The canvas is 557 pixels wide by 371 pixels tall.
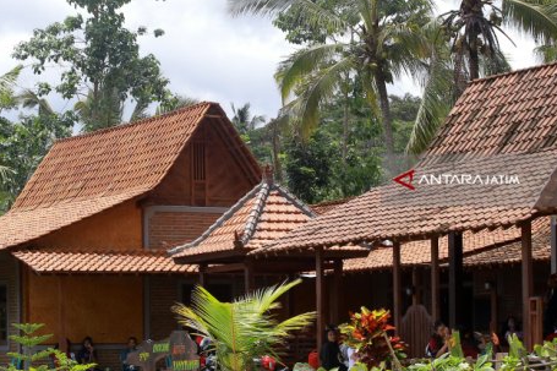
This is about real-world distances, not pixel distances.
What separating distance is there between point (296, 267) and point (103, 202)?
5.85m

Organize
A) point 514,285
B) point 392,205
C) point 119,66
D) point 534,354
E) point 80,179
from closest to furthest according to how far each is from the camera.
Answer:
point 534,354
point 392,205
point 514,285
point 80,179
point 119,66

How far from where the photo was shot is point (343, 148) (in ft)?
139

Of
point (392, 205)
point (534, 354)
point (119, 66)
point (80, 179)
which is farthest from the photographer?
point (119, 66)

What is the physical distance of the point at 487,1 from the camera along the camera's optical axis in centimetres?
2976

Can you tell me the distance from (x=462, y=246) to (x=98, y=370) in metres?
7.17

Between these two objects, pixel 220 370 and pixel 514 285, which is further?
pixel 514 285

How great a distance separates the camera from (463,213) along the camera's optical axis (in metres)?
19.1

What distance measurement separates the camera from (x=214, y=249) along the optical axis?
77.7 ft

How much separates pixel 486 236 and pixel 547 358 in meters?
13.4

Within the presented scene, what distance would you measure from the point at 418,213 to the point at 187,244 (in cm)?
627

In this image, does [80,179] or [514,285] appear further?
[80,179]

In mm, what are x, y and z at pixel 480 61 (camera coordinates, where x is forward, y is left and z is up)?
(33310, -4709, 2885)

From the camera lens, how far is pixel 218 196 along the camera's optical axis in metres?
29.3

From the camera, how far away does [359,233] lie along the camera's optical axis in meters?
20.2

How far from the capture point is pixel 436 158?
23.5 metres

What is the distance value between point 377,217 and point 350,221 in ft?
2.18

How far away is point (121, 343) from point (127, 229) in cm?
225

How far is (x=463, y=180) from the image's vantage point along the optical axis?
21.3 metres

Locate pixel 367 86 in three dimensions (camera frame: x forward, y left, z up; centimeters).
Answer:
(3281, -206, 229)

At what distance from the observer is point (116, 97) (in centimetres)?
4384

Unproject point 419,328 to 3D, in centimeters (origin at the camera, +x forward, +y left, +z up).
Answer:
(2052, -202, -206)

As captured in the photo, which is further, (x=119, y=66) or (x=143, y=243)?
(x=119, y=66)
